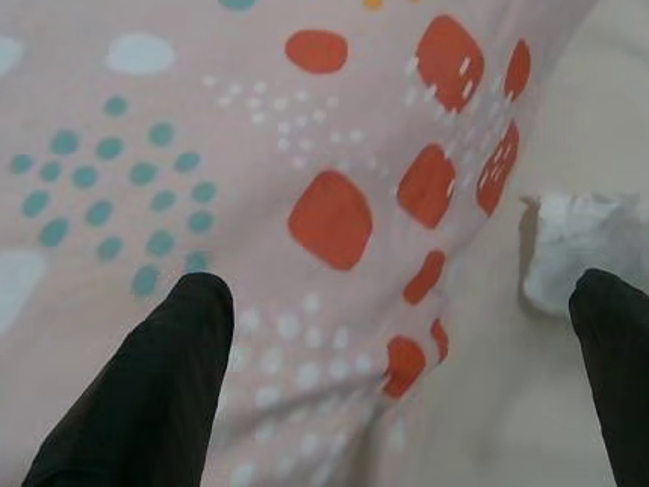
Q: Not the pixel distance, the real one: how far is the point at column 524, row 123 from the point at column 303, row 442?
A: Roughly 174 mm.
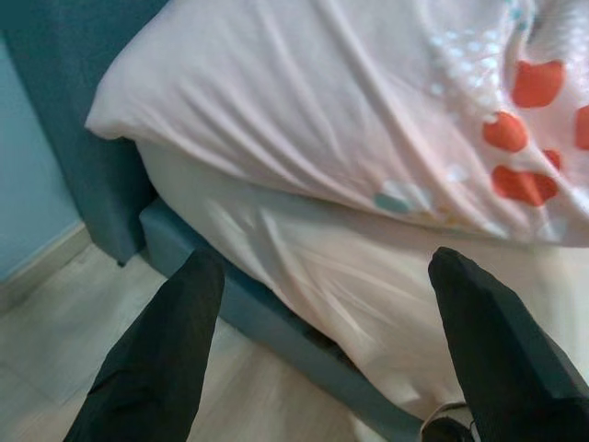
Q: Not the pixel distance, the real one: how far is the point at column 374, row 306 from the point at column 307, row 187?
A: Roughly 127 mm.
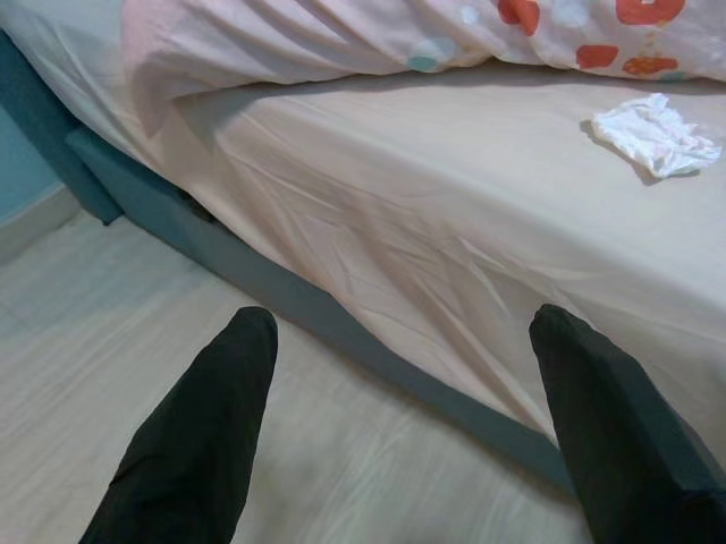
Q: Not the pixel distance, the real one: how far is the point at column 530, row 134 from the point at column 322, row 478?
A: Roughly 484 mm.
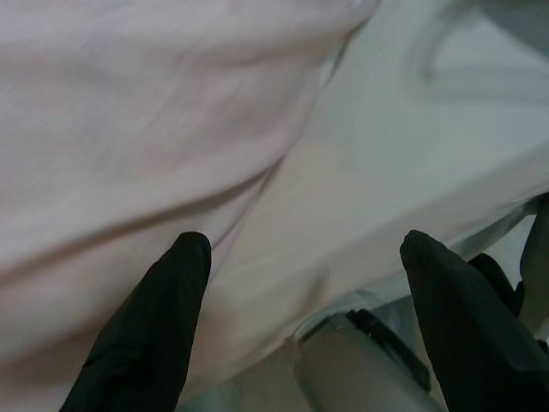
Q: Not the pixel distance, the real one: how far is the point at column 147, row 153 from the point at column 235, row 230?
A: Roughly 85 mm.
